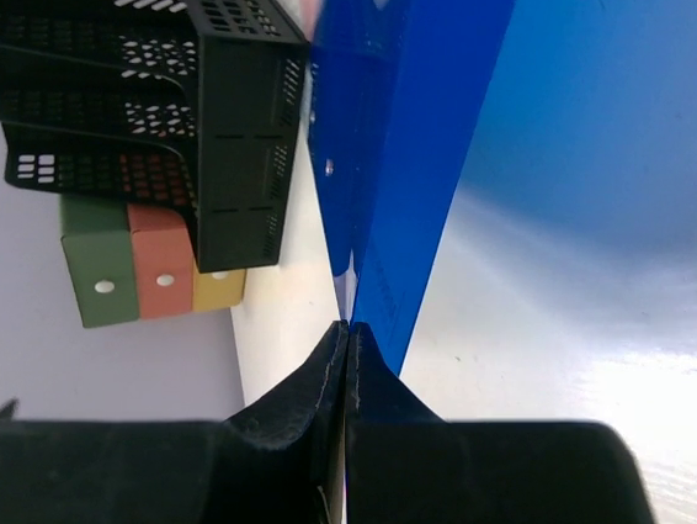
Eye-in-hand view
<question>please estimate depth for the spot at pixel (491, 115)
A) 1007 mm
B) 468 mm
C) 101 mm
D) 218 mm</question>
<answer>D</answer>
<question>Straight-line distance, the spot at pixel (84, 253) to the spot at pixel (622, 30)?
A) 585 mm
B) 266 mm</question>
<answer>A</answer>
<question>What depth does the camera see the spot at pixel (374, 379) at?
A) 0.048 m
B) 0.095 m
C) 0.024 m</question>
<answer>B</answer>
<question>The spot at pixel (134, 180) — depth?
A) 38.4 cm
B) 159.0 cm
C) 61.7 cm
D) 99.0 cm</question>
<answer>C</answer>
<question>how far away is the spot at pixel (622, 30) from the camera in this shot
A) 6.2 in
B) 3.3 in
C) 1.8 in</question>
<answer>A</answer>
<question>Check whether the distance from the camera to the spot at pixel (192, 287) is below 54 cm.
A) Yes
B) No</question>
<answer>B</answer>
